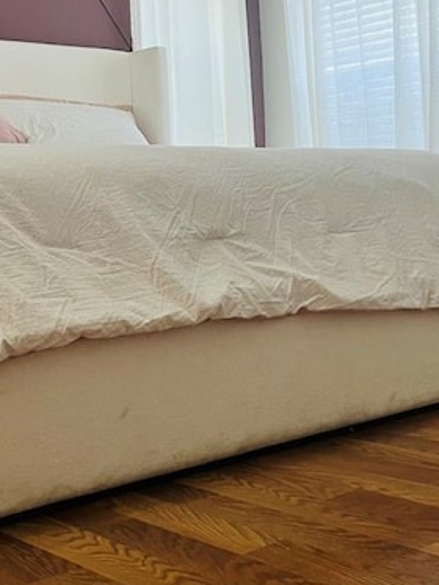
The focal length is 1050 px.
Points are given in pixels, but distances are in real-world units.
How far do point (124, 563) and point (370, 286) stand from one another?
36.0 inches

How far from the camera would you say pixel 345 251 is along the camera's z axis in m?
2.26

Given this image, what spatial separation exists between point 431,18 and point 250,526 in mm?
2711

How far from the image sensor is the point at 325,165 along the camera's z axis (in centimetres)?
230

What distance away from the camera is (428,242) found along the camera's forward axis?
242 cm

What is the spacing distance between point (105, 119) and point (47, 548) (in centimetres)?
237

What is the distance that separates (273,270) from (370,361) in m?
0.36

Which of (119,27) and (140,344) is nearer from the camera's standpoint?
(140,344)

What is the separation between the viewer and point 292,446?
2.26 m

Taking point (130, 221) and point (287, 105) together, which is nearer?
point (130, 221)

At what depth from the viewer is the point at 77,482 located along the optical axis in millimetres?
1877

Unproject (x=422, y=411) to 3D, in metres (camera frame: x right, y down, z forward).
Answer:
(0.49, 0.28, 2.54)

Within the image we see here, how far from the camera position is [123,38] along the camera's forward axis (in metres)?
4.38

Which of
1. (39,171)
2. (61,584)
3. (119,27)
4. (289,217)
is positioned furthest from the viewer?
(119,27)

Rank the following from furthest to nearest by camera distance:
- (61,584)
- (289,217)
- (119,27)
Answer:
(119,27) > (289,217) > (61,584)

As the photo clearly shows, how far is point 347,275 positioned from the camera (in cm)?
224

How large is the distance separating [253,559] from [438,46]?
2.80 m

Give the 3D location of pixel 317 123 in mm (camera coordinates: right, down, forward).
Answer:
(423, -730, 4467)

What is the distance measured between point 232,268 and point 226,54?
2.67 metres

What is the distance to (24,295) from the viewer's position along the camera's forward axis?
1.76 m

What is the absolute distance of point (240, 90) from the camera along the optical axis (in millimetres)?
4568

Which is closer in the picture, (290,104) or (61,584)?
(61,584)

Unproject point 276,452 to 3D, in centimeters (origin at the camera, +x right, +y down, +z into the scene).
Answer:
(12, 32, 222)
